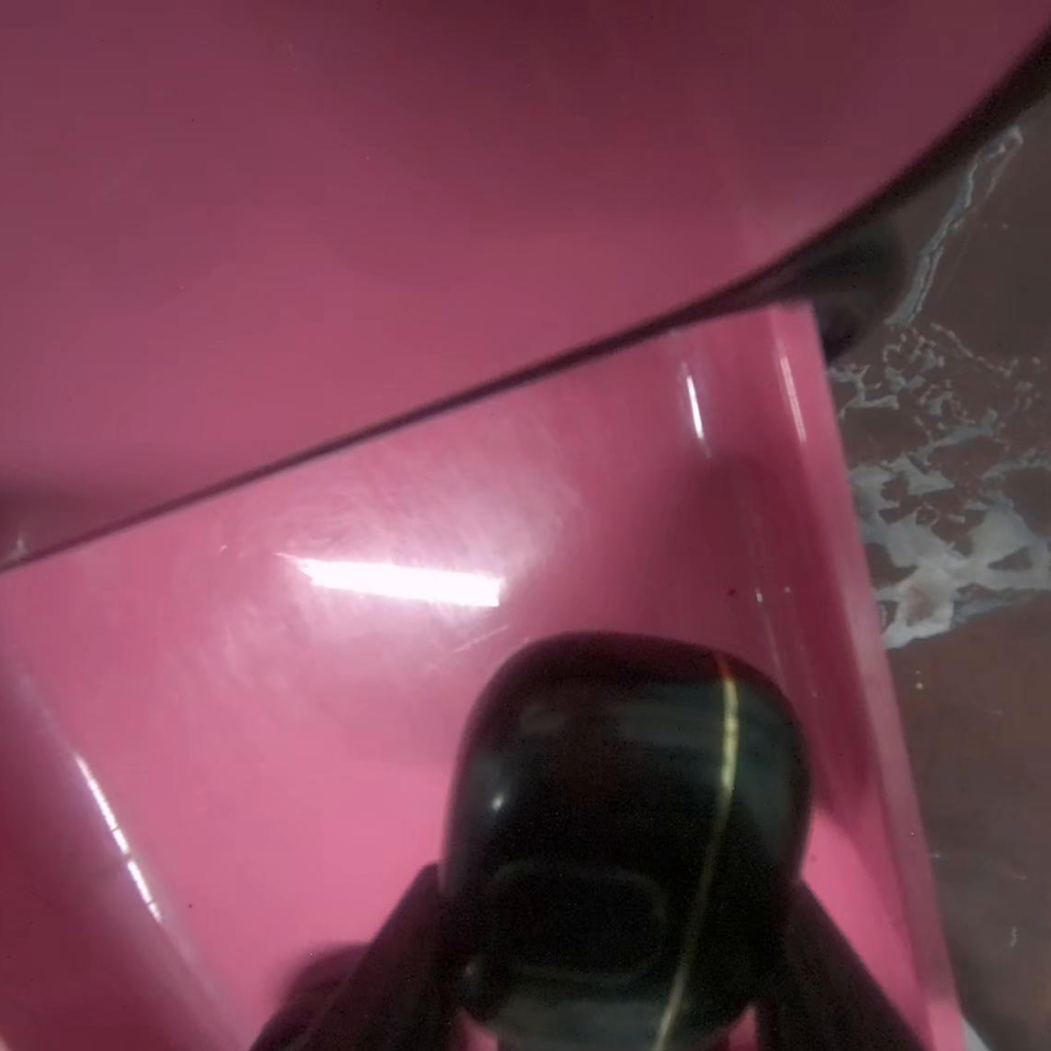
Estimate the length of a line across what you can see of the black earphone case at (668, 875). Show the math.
Actual span ≈ 4.0 cm
Edges: (444, 850), (791, 890)
Span in the image = √((791 - 444)² + (890 - 850)²) = 349 px
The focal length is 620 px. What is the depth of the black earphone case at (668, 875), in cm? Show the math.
Distance = focal length · actual span / span in the image = 620 · 4.0 / 349 = 7.1 cm
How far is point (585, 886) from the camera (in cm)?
6.9
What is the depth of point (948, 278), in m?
0.17
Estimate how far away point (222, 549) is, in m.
0.12
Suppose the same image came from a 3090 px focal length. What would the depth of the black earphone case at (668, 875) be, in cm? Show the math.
Distance = focal length · actual span / span in the image = 3090 · 4.0 / 349 = 35.4 cm
